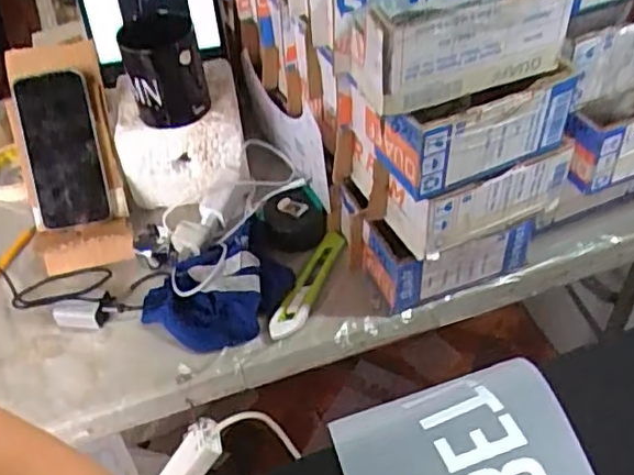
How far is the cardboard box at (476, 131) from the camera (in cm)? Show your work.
Edges: (376, 154), (575, 96)
True size across the view ≈ 17.4 cm
Apparent size = √((575 − 376)² + (154 − 96)²) = 207 px
Focal length ≈ 680 px
Depth = focal length × true size ÷ apparent size = 680 × 17.4 ÷ 207 = 57.2 cm
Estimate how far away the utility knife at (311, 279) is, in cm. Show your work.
Edges: (341, 234), (274, 340)
True size across the view ≈ 13.2 cm
Apparent size = √((341 − 274)² + (340 − 234)²) = 125 px
Depth = focal length × true size ÷ apparent size = 680 × 13.2 ÷ 125 = 71.8 cm
